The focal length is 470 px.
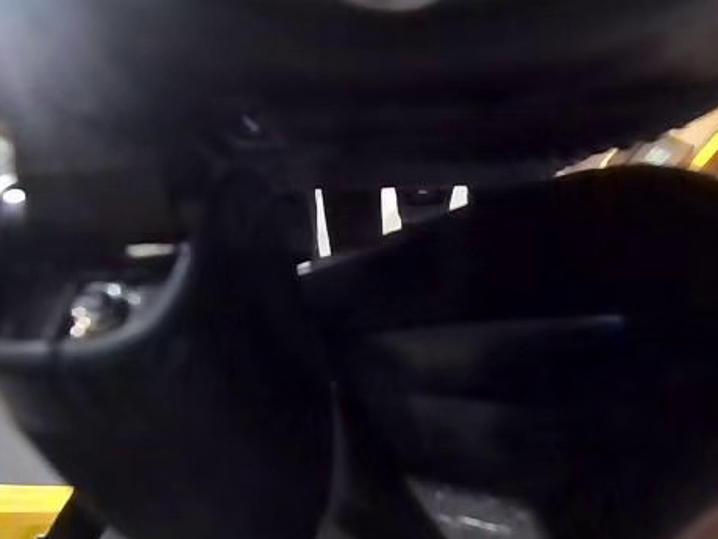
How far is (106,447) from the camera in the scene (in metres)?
0.06

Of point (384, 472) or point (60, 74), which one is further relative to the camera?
point (384, 472)

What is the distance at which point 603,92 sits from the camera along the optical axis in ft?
0.19

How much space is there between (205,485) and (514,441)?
0.164 ft

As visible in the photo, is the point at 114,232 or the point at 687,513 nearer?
the point at 114,232

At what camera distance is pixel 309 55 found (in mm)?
51

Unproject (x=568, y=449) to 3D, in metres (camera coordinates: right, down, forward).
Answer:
(0.035, 0.030, 0.080)

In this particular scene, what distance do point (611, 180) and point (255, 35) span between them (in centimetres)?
6.1

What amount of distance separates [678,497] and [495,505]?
29mm

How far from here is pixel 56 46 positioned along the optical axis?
5.2cm

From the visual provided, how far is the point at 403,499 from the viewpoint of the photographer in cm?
8.3

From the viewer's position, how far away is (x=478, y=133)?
0.200 ft

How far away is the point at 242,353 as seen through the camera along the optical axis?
0.06 metres

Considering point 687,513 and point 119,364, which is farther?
point 687,513

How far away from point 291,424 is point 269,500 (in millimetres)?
13

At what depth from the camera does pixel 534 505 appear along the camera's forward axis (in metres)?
0.08

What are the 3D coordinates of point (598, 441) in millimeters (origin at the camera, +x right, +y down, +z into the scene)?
(40, 29, 80)

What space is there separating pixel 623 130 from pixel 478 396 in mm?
45

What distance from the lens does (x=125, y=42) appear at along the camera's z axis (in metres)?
0.05

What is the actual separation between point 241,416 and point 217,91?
0.04 m

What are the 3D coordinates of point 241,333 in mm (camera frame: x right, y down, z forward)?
(-15, 8, 61)
